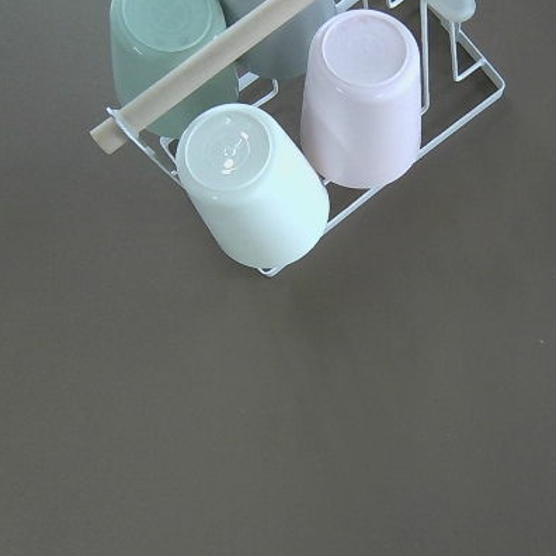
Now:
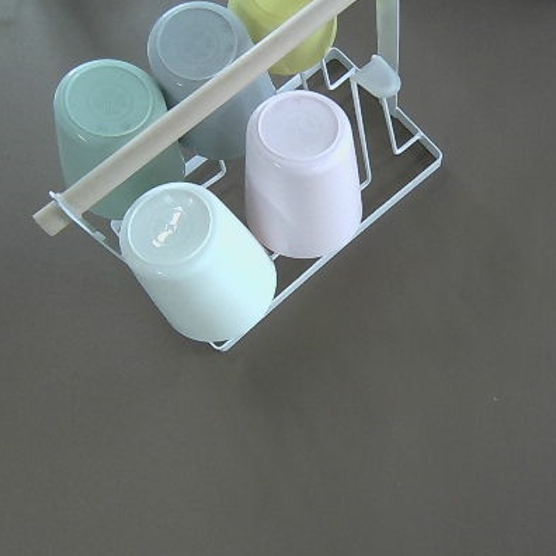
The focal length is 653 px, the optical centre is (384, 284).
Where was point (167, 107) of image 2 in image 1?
[227, 22]
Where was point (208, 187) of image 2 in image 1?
[262, 107]
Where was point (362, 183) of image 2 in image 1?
[421, 110]
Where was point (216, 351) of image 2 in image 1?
[263, 276]
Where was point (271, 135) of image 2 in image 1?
[335, 58]
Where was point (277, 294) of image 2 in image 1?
[327, 223]
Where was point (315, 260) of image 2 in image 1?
[368, 190]
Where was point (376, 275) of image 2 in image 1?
[428, 209]
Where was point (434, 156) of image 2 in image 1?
[496, 85]
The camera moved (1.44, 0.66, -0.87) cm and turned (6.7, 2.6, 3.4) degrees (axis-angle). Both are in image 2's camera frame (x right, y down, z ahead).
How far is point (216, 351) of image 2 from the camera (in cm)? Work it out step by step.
Match in image 1: (263, 276)
Lens distortion: small
Without the rotation = (263, 276) rotated by (-6.7, -2.6, -3.4) degrees = (233, 361)
Parallax in x = 233 - 216 = 17 px
Pixels from centre = 233 - 384 = -151 px
Depth = (focal length * move right - pixels from centre * move ahead) / parallax = (653 * 1.44 - (-151) * (-0.87)) / 17 = (940.32 - 131.37) / 17 = 808.95 / 17 = 47.6 cm
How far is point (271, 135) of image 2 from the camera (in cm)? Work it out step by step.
Match in image 1: (335, 58)
Lens distortion: small
Without the rotation = (335, 58) rotated by (-6.7, -2.6, -3.4) degrees = (296, 144)
Parallax in x = 296 - 271 = 25 px
Pixels from centre = 296 - 384 = -88 px
Depth = (focal length * move right - pixels from centre * move ahead) / parallax = (653 * 1.44 - (-88) * (-0.87)) / 25 = (940.32 - 76.56) / 25 = 863.76 / 25 = 34.6 cm
